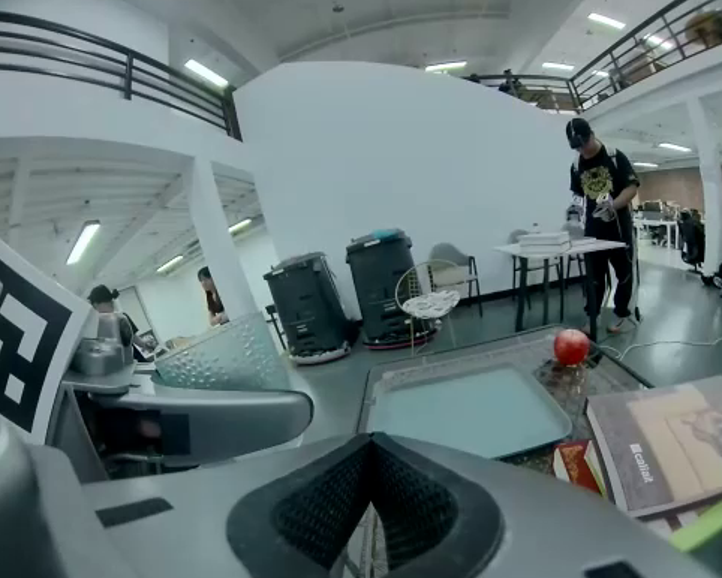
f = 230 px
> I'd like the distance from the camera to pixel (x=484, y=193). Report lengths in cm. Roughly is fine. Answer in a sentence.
Looking through the camera, pixel (x=484, y=193) is about 231 centimeters away.
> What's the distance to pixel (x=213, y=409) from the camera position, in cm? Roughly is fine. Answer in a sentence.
From where the picture was taken, pixel (x=213, y=409) is about 8 centimeters away.
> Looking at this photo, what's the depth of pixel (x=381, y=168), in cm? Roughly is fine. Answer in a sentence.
Relative to the camera, pixel (x=381, y=168) sits at a depth of 245 centimeters.
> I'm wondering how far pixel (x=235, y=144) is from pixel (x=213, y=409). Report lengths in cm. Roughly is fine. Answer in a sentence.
The actual distance between pixel (x=213, y=409) and pixel (x=235, y=144) is close to 342 centimeters.
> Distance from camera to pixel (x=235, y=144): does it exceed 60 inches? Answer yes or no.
yes
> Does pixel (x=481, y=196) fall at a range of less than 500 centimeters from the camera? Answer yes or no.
yes
